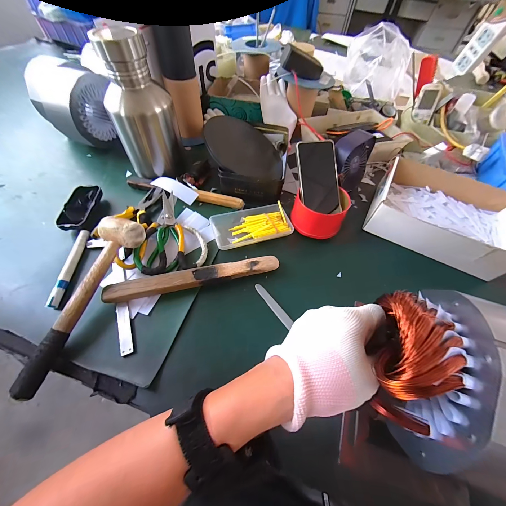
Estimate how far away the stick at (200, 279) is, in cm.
35.4
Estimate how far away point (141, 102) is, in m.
0.378
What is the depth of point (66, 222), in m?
0.372
